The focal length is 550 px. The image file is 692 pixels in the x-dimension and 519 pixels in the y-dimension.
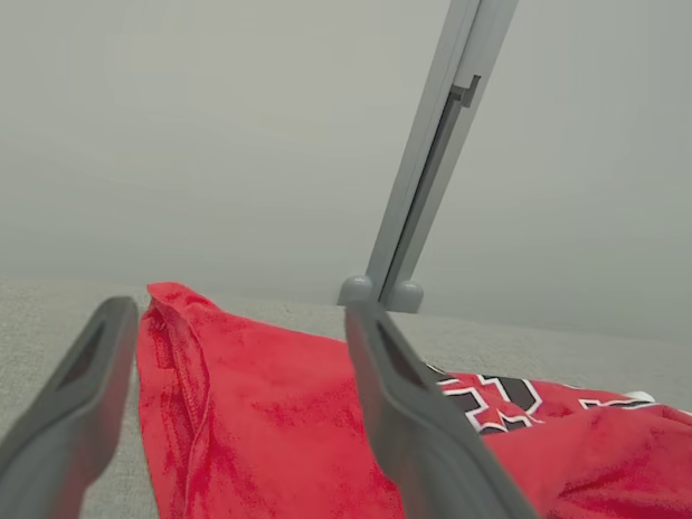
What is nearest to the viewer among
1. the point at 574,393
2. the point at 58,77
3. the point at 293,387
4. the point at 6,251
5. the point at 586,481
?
the point at 586,481

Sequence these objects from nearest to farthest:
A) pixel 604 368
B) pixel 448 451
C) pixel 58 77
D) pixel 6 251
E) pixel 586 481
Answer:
1. pixel 448 451
2. pixel 586 481
3. pixel 604 368
4. pixel 58 77
5. pixel 6 251

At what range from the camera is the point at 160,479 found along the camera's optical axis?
0.228 meters

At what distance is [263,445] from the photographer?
0.837 ft

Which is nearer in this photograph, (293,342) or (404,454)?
(404,454)

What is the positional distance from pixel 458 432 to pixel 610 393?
1.015 feet

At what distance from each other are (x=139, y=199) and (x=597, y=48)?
1.748 feet

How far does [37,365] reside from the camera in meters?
0.271

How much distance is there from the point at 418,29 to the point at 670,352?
380mm

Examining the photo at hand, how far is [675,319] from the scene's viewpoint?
2.789 feet

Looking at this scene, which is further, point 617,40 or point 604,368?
point 617,40

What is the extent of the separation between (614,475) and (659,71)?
0.555 metres

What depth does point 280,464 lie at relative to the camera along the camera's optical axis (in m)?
0.248

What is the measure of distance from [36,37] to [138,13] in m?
0.108

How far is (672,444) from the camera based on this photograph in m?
0.264

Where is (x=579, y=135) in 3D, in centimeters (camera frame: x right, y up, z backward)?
(26.6, 14.2, -68.5)

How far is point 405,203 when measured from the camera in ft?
2.264

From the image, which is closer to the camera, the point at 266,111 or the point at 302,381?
the point at 302,381

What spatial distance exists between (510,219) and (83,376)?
696 mm

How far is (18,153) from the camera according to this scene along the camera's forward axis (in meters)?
0.567

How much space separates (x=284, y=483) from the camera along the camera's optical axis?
23.8 centimetres

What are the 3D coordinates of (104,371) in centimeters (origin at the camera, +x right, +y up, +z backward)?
(-3.7, -1.7, -7.8)

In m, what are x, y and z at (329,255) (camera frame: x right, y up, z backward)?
(-0.023, 0.004, -0.703)
